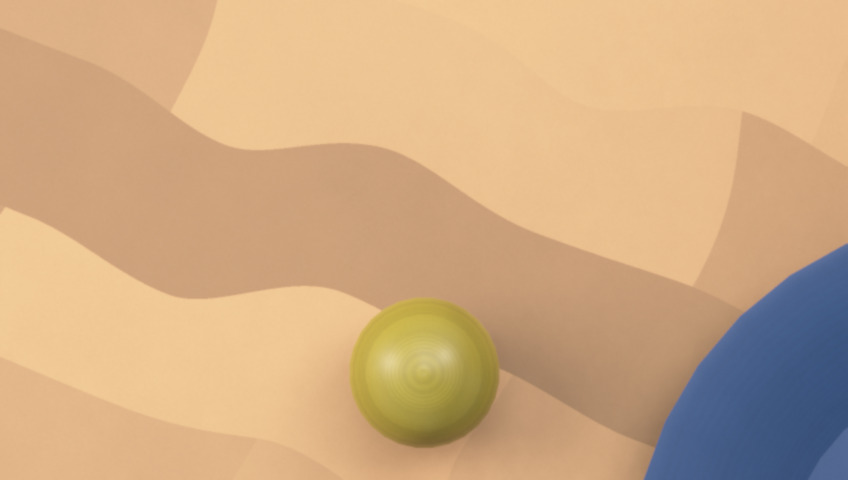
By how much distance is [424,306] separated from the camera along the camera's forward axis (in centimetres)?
47.8

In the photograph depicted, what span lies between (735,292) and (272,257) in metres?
0.12

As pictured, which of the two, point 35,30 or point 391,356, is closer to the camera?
point 391,356

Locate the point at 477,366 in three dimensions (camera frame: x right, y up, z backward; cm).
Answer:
(1.2, -2.9, -47.3)

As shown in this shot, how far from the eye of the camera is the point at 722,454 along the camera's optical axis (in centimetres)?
48.9

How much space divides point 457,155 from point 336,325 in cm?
5.2

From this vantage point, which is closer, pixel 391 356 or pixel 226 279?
pixel 391 356

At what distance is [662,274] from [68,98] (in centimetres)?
15.5

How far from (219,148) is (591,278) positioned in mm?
98

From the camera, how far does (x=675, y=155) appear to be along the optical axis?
507mm

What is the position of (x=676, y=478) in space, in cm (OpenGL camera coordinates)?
(6.0, -5.7, -48.7)

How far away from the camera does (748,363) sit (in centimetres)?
48.9

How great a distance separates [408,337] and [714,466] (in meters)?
0.08

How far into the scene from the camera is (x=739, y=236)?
50.5cm

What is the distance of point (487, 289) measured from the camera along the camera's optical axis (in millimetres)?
505

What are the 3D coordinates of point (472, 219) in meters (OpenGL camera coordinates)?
(0.012, 0.005, -0.506)

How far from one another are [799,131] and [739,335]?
5.7 centimetres

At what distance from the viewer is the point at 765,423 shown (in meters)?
0.49

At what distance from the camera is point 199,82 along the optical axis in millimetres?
509

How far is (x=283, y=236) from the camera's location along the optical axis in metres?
0.51
